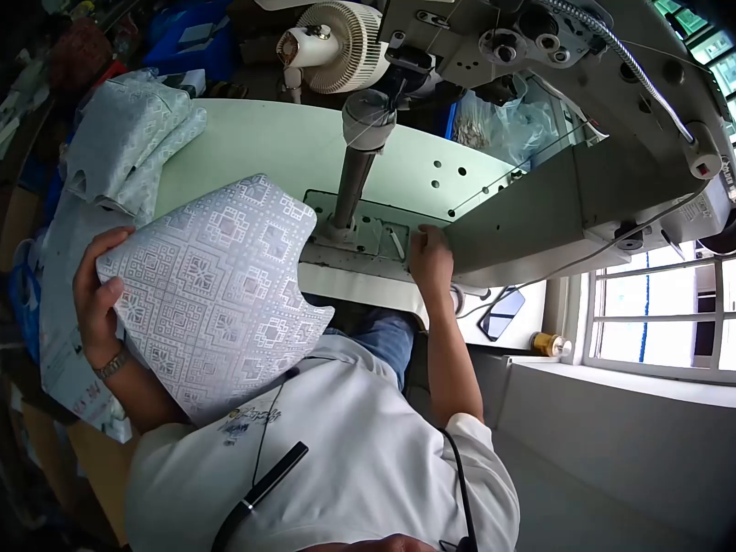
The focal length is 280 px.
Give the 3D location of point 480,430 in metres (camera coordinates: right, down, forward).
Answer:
(0.173, 0.236, 0.362)

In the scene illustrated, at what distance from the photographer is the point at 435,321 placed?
0.47 metres

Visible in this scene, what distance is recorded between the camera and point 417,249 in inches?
20.35

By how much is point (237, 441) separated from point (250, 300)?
0.16 metres

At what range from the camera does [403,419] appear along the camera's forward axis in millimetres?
307

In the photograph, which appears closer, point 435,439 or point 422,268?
point 435,439

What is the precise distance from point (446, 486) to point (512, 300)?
0.63 meters

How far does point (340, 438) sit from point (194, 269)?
232mm

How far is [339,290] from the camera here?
66.5cm

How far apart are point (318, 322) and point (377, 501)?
267 mm

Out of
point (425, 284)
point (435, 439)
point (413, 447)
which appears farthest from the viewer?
point (425, 284)

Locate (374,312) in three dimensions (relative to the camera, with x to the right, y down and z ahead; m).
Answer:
(0.017, 0.097, 0.743)

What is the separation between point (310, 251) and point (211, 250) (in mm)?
386

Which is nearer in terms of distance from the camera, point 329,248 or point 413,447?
point 413,447

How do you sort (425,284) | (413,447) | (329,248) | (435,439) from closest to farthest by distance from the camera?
1. (413,447)
2. (435,439)
3. (425,284)
4. (329,248)

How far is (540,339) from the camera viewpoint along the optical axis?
687mm

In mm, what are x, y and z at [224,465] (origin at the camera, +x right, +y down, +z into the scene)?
(-131, 171, 191)

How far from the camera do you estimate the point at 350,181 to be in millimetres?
399

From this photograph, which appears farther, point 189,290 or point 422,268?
point 422,268

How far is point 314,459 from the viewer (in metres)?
0.22

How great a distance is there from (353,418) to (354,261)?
424 millimetres

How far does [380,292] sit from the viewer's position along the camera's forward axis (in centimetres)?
68.8

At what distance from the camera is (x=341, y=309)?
129.8cm
